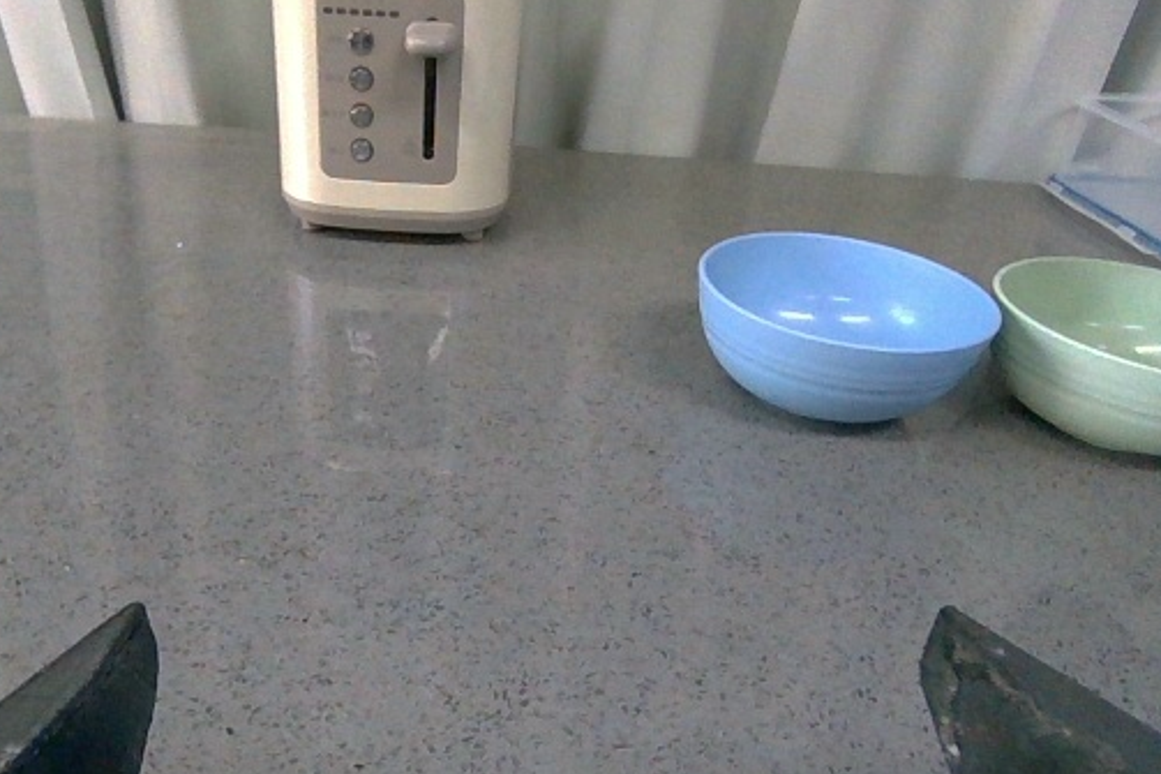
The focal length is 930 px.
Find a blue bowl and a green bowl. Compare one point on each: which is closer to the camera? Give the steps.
Blue bowl: at (832, 345), depth ≈ 37.5 cm
Green bowl: at (1115, 326), depth ≈ 47.5 cm
Depths: 37.5 < 47.5
Closer to the camera: blue bowl
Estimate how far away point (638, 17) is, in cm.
73.4
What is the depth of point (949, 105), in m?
0.768
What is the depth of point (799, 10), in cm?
72.3
